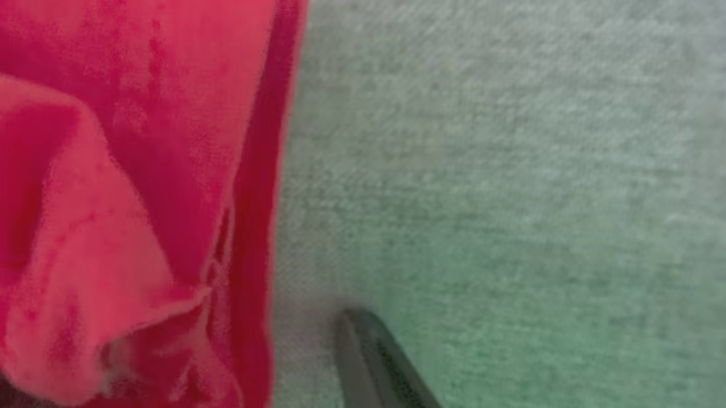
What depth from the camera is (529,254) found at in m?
0.096

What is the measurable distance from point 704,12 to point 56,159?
0.272ft

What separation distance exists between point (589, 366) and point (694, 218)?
0.077ft

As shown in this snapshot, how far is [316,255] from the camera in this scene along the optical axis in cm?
9.4

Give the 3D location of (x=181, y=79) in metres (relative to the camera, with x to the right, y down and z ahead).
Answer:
(-0.022, -0.016, 0.080)

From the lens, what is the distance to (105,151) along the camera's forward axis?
0.258 ft

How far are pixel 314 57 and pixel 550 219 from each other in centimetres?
3.8

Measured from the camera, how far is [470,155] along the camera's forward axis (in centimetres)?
9.3

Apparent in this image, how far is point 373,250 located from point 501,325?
0.020 meters

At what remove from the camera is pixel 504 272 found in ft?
0.317

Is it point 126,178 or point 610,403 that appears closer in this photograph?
point 126,178

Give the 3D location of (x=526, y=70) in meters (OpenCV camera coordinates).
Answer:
(0.020, -0.017, 0.092)

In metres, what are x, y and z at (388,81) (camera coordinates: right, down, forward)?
(0.003, -0.016, 0.091)

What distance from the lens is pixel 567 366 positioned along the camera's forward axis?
10.0 centimetres

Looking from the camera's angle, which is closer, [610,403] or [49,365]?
[49,365]

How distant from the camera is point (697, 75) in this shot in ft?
0.308

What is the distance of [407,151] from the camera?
0.304 ft

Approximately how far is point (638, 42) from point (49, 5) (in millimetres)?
74

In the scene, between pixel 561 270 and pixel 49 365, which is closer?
pixel 49 365

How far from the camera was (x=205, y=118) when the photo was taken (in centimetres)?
8.1
